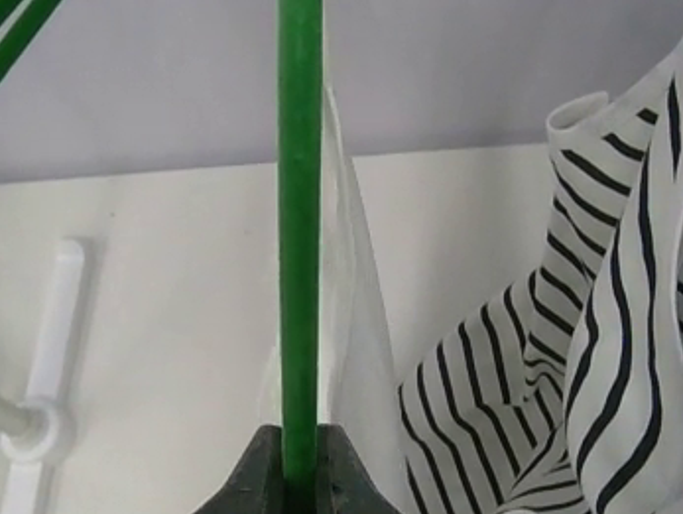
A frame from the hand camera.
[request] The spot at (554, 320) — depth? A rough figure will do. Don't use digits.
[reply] Forty-six centimetres
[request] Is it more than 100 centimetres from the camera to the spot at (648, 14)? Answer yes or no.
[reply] No
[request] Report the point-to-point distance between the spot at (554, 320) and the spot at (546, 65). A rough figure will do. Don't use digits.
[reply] Twenty-seven centimetres
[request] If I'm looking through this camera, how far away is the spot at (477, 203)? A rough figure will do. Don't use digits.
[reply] Sixty-nine centimetres
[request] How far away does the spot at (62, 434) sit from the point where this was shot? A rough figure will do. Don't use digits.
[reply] Sixty-three centimetres
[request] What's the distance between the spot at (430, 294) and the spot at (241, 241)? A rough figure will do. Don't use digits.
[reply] Eighteen centimetres
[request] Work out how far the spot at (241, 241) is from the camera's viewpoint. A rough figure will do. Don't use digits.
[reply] Seventy-one centimetres
